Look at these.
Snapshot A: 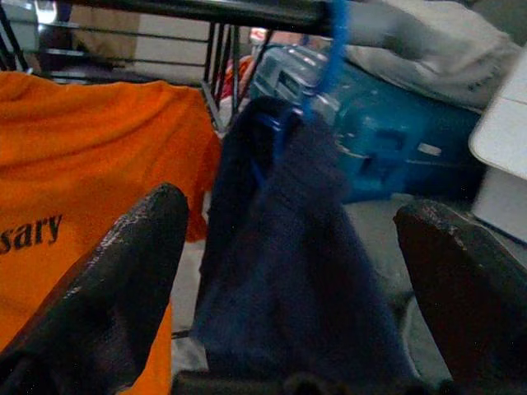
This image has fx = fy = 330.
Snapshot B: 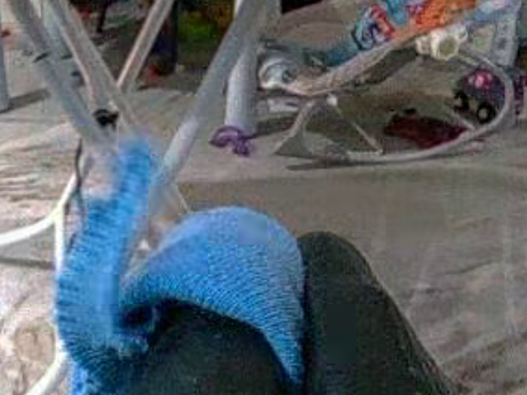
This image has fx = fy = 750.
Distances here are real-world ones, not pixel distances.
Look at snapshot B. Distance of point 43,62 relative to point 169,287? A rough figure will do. 0.75m
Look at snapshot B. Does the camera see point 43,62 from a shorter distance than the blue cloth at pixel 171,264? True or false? False
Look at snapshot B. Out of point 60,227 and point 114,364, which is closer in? Point 114,364
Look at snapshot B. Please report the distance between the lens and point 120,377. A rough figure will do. 0.07m
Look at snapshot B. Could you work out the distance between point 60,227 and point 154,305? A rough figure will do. 1.19m
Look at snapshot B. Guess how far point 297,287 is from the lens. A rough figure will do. 0.08m
